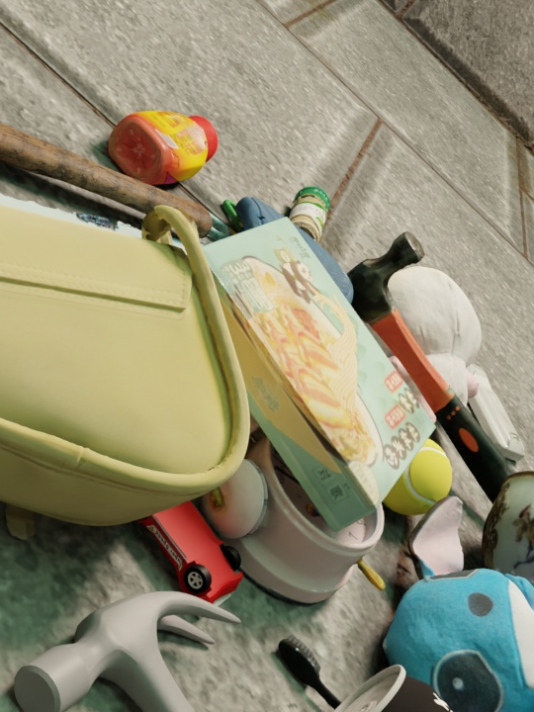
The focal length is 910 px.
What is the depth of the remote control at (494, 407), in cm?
101.9
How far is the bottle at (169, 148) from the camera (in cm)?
85.9
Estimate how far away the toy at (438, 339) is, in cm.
91.4
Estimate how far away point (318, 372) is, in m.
0.591
